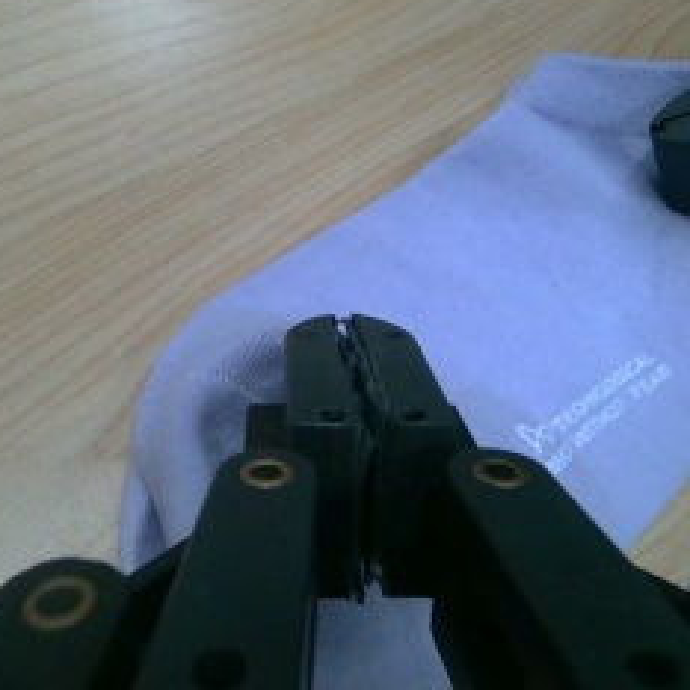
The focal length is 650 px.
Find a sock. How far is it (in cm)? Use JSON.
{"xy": [614, 318], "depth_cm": 13.0}
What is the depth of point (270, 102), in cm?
16.0
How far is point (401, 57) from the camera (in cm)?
17.5
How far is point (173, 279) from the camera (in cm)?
13.3
